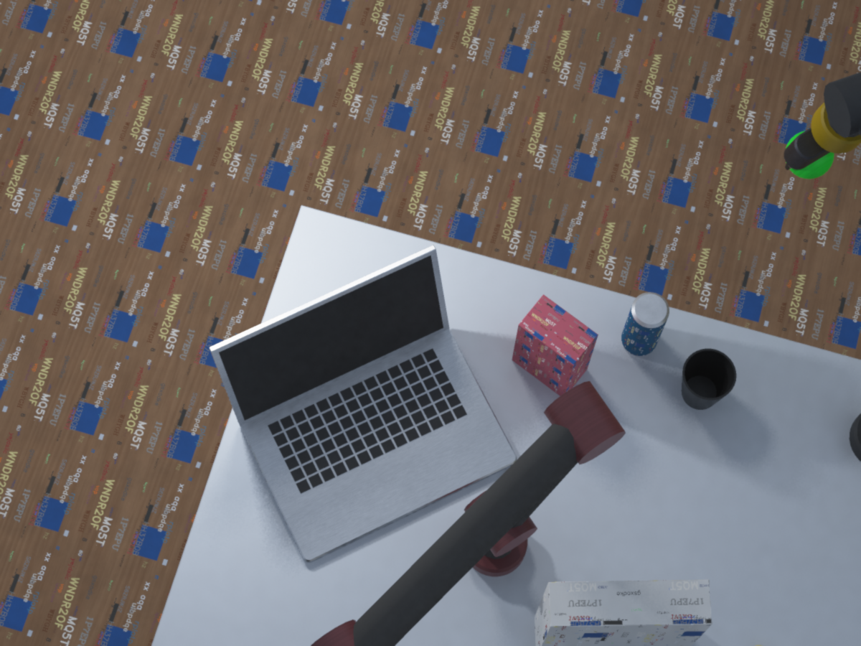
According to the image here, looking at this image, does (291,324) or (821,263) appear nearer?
(291,324)

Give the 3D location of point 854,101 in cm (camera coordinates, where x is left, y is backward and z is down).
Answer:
(-51.8, -221.1, -27.0)

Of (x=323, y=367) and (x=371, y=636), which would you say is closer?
(x=371, y=636)

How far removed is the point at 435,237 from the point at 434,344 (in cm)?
80.3

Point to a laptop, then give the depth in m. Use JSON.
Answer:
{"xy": [361, 406], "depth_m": 2.597}

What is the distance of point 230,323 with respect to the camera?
3.347 metres

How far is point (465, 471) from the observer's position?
256.7cm

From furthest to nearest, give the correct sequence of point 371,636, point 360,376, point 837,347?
point 837,347, point 360,376, point 371,636

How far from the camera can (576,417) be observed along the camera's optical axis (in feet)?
6.969

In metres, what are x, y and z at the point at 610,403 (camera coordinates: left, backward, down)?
(-0.261, -2.616, 0.116)

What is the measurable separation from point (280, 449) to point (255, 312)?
0.814 metres

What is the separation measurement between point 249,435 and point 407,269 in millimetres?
343

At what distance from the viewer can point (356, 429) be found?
2584mm

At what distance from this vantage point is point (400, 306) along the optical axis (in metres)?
2.533

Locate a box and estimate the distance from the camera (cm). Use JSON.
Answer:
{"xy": [553, 346], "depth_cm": 247.6}

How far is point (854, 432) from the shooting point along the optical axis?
257.4cm

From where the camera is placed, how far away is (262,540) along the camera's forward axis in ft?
8.344

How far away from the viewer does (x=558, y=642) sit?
2368 mm

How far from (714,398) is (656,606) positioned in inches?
15.01
